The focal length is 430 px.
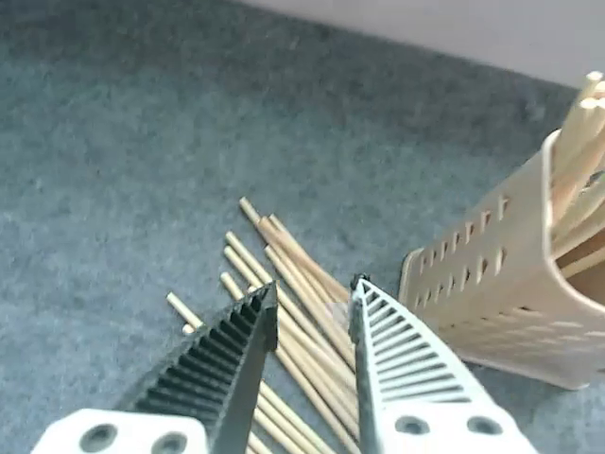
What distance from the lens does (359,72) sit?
1.222 ft

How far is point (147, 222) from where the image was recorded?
0.963 feet

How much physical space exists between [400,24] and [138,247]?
0.290m

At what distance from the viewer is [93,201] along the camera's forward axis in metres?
0.294

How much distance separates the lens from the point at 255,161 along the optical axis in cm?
32.4

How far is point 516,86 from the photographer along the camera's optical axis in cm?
39.2

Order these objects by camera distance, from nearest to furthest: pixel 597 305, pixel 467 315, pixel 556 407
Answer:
pixel 597 305 < pixel 467 315 < pixel 556 407

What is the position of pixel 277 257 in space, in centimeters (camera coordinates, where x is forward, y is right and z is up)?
(29.4, -1.7, -2.1)

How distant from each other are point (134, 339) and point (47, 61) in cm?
23.0

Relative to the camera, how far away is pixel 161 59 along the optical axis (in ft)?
1.144

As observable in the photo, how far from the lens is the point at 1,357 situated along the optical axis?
250 millimetres

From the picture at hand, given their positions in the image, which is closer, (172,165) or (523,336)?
(523,336)

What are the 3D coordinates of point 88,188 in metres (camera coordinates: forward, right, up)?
(0.297, -0.148, 0.027)

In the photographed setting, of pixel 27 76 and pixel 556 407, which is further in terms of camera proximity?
pixel 27 76

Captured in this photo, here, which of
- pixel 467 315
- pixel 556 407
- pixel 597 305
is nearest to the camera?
pixel 597 305

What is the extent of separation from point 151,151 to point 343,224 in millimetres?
151

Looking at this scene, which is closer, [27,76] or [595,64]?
[27,76]

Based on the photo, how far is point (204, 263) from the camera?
28.8 cm

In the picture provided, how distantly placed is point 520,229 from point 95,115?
0.970 ft

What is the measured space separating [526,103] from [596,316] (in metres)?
0.286

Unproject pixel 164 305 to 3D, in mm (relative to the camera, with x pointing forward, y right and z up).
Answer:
(274, -89, -49)

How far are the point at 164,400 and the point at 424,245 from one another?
26.0 centimetres

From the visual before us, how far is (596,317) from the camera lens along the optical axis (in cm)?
15.6
